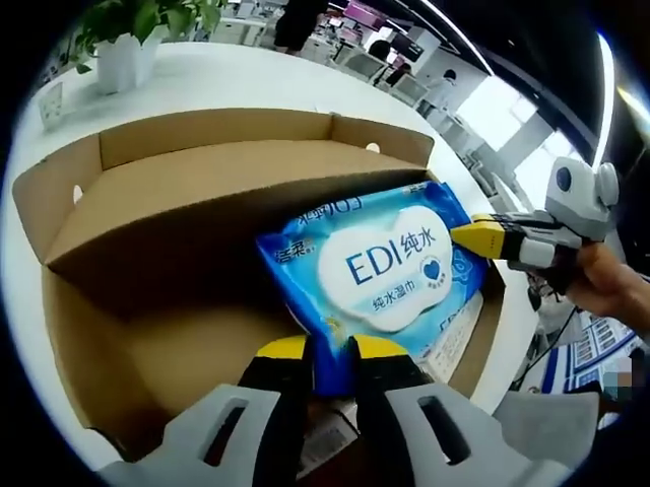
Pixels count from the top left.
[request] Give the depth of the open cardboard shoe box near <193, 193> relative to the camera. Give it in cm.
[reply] About 7.4 cm.
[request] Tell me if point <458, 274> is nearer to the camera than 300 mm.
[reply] Yes.
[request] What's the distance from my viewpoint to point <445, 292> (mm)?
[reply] About 139 mm.
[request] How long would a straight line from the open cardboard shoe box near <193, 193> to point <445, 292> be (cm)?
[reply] About 16.5 cm.
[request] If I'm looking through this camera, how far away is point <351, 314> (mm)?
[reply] About 111 mm.
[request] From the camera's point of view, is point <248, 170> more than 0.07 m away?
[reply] Yes.
